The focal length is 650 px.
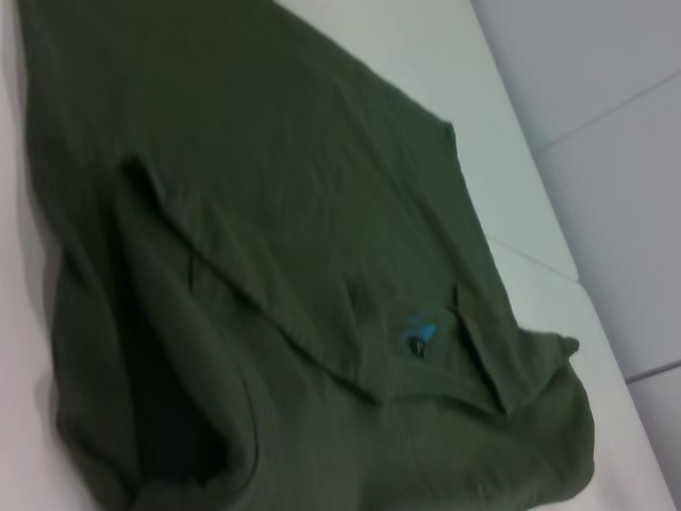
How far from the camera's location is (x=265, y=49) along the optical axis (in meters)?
0.493

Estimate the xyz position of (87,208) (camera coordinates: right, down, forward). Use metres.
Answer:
(-0.110, -0.023, 0.293)

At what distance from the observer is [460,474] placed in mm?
445

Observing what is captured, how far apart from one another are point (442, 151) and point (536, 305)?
205 mm

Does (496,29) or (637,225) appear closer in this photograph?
(637,225)

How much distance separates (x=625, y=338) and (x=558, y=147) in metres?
0.307

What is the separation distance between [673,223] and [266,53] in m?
0.643

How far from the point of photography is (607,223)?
3.063ft

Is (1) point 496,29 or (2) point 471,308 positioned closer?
(2) point 471,308

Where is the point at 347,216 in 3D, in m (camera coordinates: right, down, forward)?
(0.010, -0.032, 0.481)

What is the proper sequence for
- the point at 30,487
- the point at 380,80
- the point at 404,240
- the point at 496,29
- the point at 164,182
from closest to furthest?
the point at 30,487, the point at 164,182, the point at 404,240, the point at 380,80, the point at 496,29

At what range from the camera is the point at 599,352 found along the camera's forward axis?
2.726ft

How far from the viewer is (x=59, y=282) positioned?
27.3 cm

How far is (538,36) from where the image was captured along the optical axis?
105.3cm

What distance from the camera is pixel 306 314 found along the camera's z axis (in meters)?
0.391

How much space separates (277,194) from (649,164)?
0.686 metres

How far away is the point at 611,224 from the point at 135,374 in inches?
32.26

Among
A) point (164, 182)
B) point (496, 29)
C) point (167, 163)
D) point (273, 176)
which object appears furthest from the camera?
point (496, 29)

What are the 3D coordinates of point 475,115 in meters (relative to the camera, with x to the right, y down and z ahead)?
(0.189, -0.193, 0.868)

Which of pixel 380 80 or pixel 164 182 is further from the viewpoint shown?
pixel 380 80

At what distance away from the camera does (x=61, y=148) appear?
30.2 cm

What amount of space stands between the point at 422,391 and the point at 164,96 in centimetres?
25.8

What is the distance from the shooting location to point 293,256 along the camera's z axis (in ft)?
1.339
